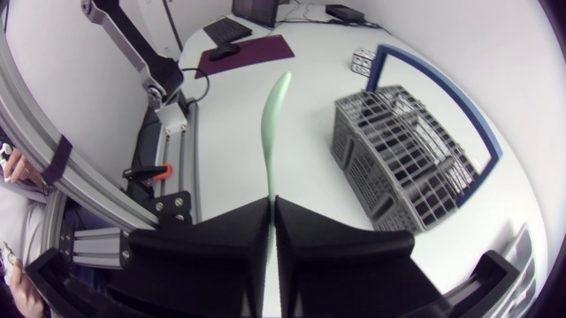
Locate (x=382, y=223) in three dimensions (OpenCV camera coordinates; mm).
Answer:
(153, 107, 243)

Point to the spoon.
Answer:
[272,124]

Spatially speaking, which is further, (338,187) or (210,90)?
(210,90)

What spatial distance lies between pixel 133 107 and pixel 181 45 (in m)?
1.150

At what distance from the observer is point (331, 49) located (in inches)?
25.37

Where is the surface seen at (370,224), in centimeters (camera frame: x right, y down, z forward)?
(15.1, 12.1, 27.8)

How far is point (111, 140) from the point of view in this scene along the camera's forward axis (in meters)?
1.304

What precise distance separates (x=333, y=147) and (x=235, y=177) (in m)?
0.188

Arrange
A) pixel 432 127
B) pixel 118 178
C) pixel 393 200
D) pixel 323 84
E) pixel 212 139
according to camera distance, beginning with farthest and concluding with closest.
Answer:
pixel 118 178 > pixel 323 84 > pixel 212 139 > pixel 432 127 > pixel 393 200

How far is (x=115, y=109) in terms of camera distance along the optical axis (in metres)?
1.376

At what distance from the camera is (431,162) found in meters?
0.198

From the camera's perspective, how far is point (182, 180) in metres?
0.335

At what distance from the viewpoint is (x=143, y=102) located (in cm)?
186.2

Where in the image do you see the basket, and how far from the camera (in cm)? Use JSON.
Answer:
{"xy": [407, 168], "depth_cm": 20.3}

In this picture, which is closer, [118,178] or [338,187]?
[338,187]

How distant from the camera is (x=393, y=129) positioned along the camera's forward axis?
24.1cm

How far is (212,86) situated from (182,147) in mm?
266

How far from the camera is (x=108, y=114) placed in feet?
4.175

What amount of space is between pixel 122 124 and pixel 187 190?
174.1 cm
